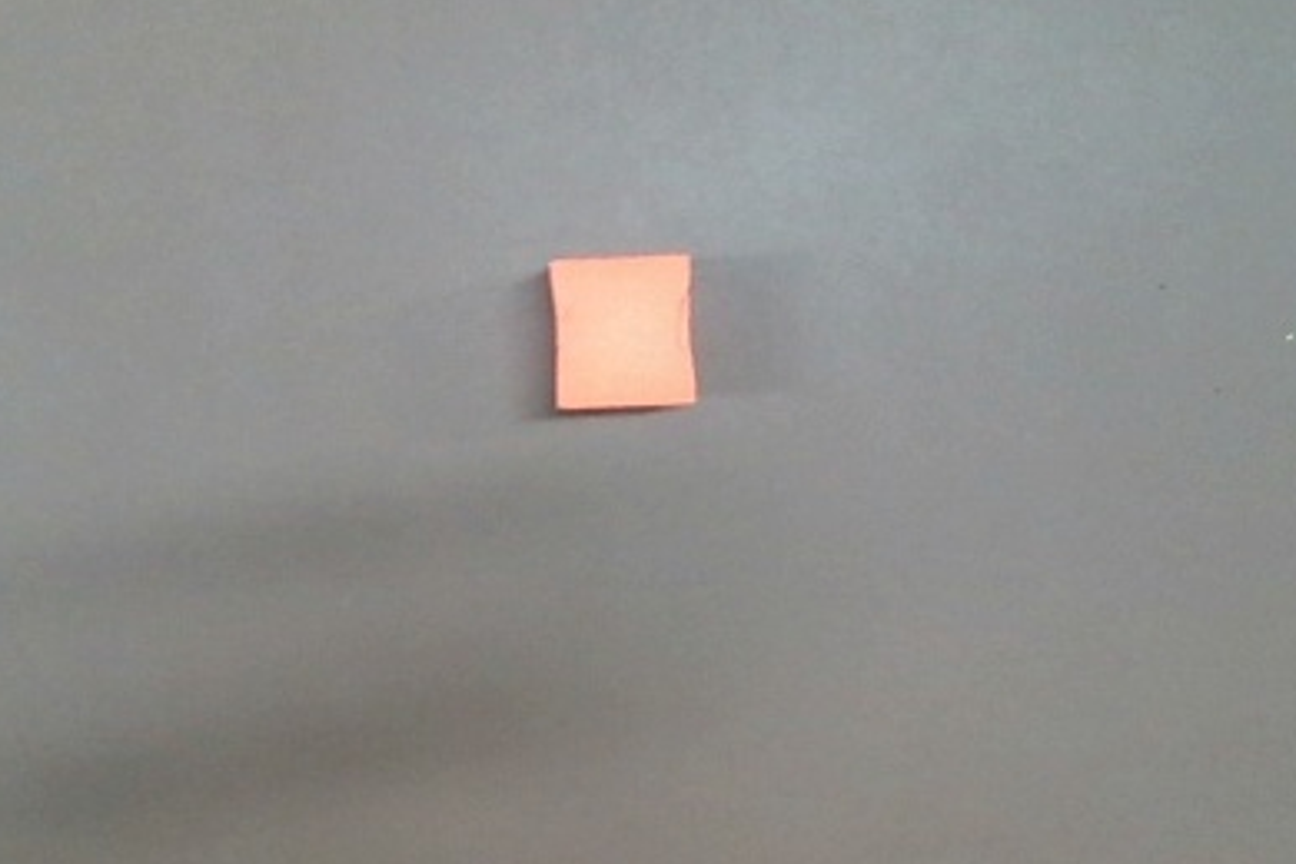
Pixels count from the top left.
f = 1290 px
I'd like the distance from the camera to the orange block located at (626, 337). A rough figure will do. It's roughly 0.55 m from the lens.
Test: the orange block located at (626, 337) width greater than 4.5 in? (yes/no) no
